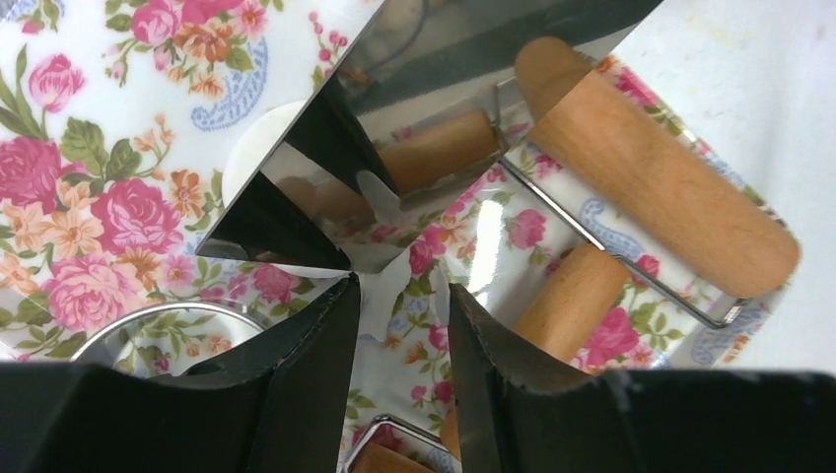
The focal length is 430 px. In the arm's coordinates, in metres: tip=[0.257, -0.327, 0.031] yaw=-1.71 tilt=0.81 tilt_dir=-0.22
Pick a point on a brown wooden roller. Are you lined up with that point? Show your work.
Brown wooden roller: pixel (596, 132)
Going straight down, the gripper lands at: (399, 282)
Error right in the picture ≈ 0.064 m
Error up in the picture ≈ 0.054 m
Picture right, in the arm's axes = (cos(yaw), sin(yaw)) = (cos(-1.71), sin(-1.71)) = (-0.139, -0.990)
Picture up, in the arm's axes = (-sin(yaw), cos(yaw)) = (0.990, -0.139)
Move = error right × picture right + error up × picture up = 0.064 × (-0.139, -0.990) + 0.054 × (0.990, -0.139) = (0.045, -0.071) m
New position = tip + move = (0.257, -0.327) + (0.045, -0.071) = (0.302, -0.398) m
Distance to move = √(0.045² + (-0.071)²) = 0.084 m
Lined up (within 0.02 m)? 0.084 ≥ 0.02, so no
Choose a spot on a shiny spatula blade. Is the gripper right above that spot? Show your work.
Shiny spatula blade: pixel (346, 192)
Going straight down, the gripper lands at: (399, 282)
Error right in the picture ≈ -0.017 m
Error up in the picture ≈ 0.033 m
Picture right, in the arm's axes = (cos(yaw), sin(yaw)) = (cos(-1.71), sin(-1.71)) = (-0.139, -0.990)
Picture up, in the arm's axes = (-sin(yaw), cos(yaw)) = (0.990, -0.139)
Move = error right × picture right + error up × picture up = -0.017 × (-0.139, -0.990) + 0.033 × (0.990, -0.139) = (0.035, 0.012) m
New position = tip + move = (0.257, -0.327) + (0.035, 0.012) = (0.292, -0.315) m
Distance to move = √(0.035² + 0.012²) = 0.037 m
Lined up (within 0.02 m)? 0.037 ≥ 0.02, so no
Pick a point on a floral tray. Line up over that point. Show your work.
Floral tray: pixel (143, 79)
Going straight down, the gripper lands at: (399, 282)
Error right in the picture ≈ -0.092 m
Error up in the picture ≈ 0.075 m
Picture right, in the arm's axes = (cos(yaw), sin(yaw)) = (cos(-1.71), sin(-1.71)) = (-0.139, -0.990)
Picture up, in the arm's axes = (-sin(yaw), cos(yaw)) = (0.990, -0.139)
Move = error right × picture right + error up × picture up = -0.092 × (-0.139, -0.990) + 0.075 × (0.990, -0.139) = (0.087, 0.081) m
New position = tip + move = (0.257, -0.327) + (0.087, 0.081) = (0.344, -0.246) m
Distance to move = √(0.087² + 0.081²) = 0.119 m
Lined up before moving (within 0.02 m)? 0.119 ≥ 0.02, so no
